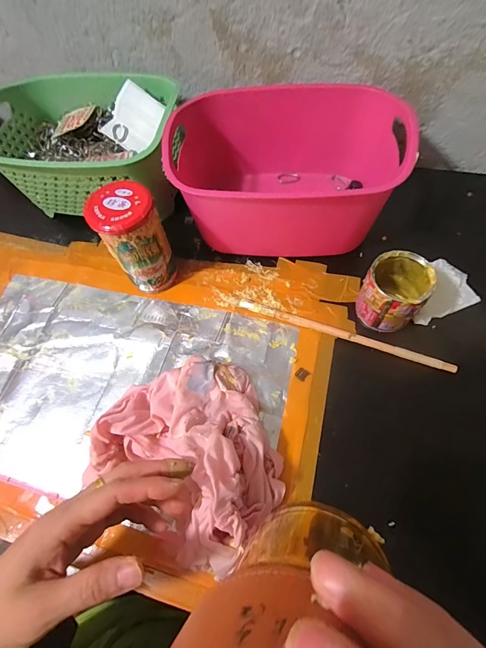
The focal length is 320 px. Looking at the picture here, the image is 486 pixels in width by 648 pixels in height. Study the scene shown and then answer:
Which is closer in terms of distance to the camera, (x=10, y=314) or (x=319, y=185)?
(x=10, y=314)

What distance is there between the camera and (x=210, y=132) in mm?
418

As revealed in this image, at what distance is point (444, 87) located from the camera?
41.7cm

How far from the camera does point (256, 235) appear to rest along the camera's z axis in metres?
0.407

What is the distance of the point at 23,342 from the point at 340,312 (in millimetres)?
390

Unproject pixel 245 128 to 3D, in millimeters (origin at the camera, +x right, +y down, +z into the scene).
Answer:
(4, -260, 431)

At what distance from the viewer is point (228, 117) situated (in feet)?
1.356

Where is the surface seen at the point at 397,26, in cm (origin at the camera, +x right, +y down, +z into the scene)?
(18.0, -34.7, 37.7)

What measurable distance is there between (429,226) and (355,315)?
183 mm

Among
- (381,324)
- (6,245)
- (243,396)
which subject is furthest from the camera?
(6,245)

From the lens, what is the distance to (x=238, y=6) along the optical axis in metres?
0.393

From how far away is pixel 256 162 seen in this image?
472 millimetres

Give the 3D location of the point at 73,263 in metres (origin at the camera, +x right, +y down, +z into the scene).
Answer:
(-0.235, -0.083, 0.449)

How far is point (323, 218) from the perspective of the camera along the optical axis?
1.198ft

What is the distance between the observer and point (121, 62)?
48.1cm

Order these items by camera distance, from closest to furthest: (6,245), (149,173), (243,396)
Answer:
(243,396) → (149,173) → (6,245)

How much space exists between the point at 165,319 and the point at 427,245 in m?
0.362

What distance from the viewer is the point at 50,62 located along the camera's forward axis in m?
0.500

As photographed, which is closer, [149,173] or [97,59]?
[149,173]

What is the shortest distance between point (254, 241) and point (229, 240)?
0.104 ft

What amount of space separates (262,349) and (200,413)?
103 mm

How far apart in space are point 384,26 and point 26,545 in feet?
1.956

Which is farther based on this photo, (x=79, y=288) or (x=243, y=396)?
(x=79, y=288)
